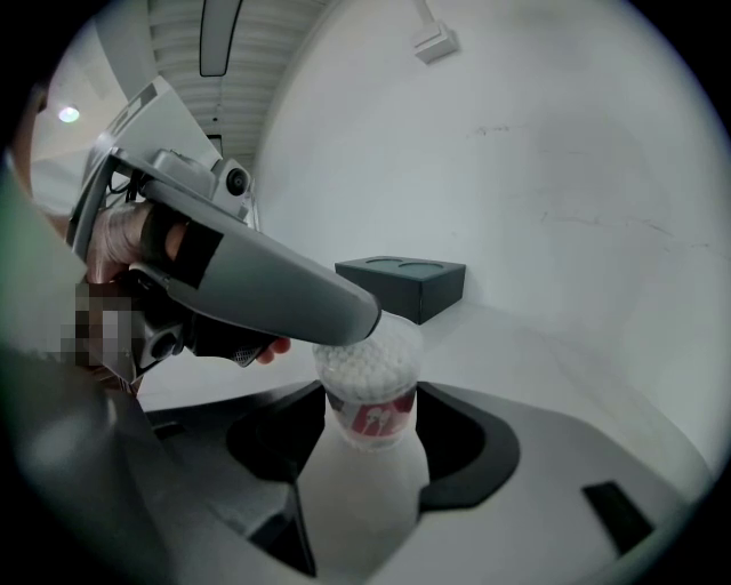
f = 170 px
| measured depth of the surface at (481,257) | 271 millimeters |
| the surface at (514,353) depth value | 163 millimeters |
| depth reading for the surface at (363,154) | 425 millimeters |
| the surface at (474,327) depth (from camera) | 224 millimeters |
| the surface at (425,387)/the surface at (411,161) farther from lens | The surface at (411,161) |
| 3D dist the surface at (474,327) to the surface at (363,154) | 523 millimeters |
| depth to the surface at (355,264) | 353 millimeters |
| the surface at (355,264) ↔ the surface at (481,257) distance | 241 millimeters |
